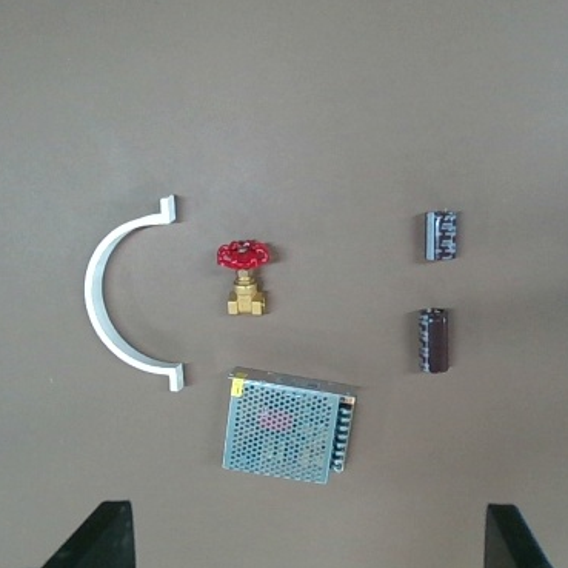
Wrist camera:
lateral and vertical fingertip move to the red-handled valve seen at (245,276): 3.6 in to the left, 2.3 in up
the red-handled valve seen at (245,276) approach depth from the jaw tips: 17.1 in
